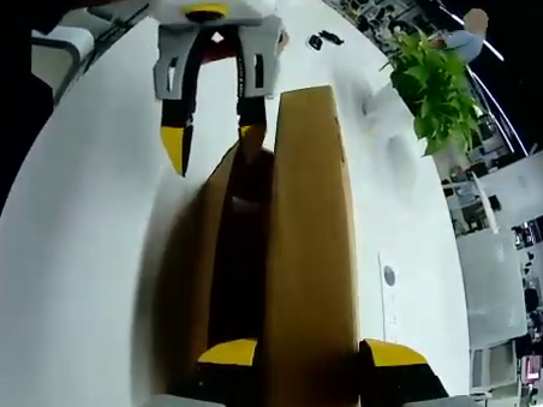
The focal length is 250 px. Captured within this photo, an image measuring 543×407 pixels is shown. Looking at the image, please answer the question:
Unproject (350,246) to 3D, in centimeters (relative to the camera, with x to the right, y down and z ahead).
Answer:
(3.7, 2.0, 11.4)

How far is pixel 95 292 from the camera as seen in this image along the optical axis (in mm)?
186

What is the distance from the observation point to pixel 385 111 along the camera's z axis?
622mm

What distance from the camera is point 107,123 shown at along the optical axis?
0.834 feet

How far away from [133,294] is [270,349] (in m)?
0.177

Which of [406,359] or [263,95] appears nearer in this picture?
[406,359]

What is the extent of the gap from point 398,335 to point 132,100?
23.23 inches

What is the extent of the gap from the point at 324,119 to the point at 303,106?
2.4 cm

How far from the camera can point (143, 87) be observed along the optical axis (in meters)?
0.301

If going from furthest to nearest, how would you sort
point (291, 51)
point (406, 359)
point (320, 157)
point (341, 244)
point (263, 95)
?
point (291, 51) > point (263, 95) > point (320, 157) > point (341, 244) > point (406, 359)

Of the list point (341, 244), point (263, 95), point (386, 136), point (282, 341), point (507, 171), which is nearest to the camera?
point (282, 341)

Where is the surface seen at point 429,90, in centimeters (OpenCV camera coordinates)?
(37.7, -29.3, 49.3)

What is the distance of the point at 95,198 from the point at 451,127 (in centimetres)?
73.6

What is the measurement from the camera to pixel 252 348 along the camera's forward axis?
3.61 inches

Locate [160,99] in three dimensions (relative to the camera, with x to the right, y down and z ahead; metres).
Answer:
(-0.092, -0.086, 0.181)

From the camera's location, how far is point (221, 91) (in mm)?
382

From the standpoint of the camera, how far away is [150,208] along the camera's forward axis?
0.828ft

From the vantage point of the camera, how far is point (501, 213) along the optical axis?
3487 millimetres

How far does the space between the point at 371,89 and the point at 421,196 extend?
447 mm

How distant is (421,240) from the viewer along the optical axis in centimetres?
58.6

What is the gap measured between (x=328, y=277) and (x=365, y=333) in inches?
12.72

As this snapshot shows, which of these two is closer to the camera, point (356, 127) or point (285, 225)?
point (285, 225)
